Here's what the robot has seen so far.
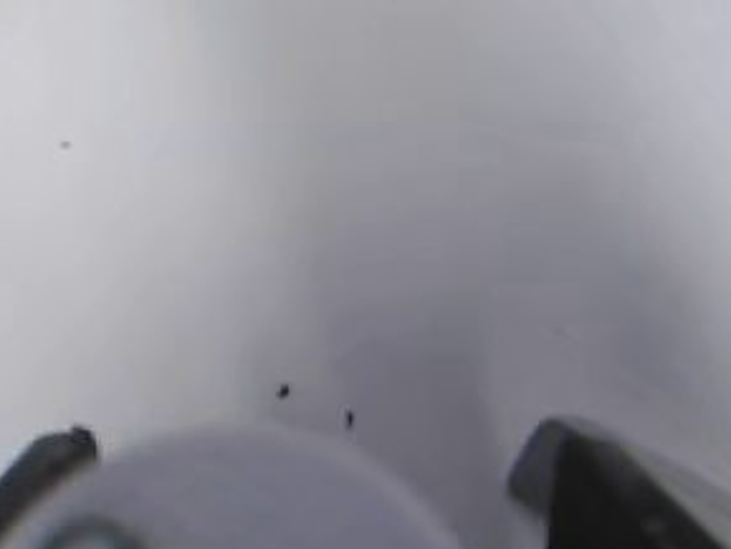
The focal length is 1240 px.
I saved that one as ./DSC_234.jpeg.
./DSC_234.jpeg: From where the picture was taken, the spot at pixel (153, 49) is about 20.8 centimeters away.
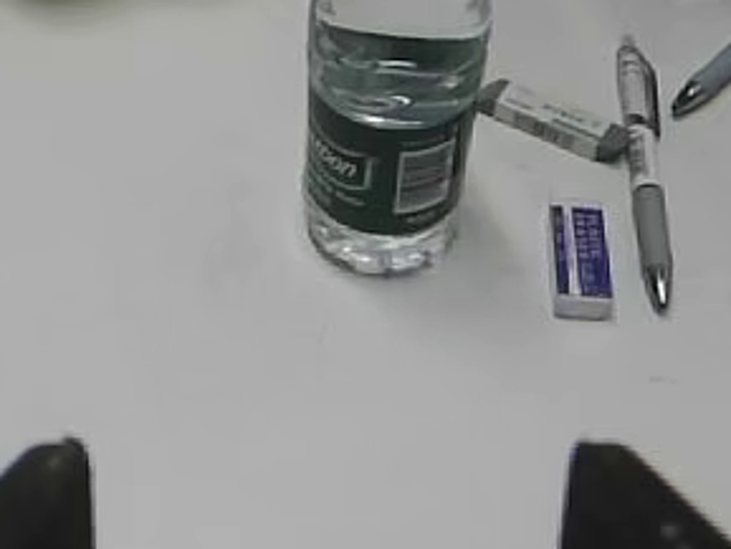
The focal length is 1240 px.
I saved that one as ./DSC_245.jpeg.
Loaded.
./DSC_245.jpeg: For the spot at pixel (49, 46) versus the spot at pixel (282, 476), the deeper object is the spot at pixel (49, 46).
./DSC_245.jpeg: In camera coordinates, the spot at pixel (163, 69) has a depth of 51.8 centimeters.
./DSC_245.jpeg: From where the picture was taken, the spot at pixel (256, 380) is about 42.2 centimeters away.
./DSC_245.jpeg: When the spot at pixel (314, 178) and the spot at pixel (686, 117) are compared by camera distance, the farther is the spot at pixel (686, 117).
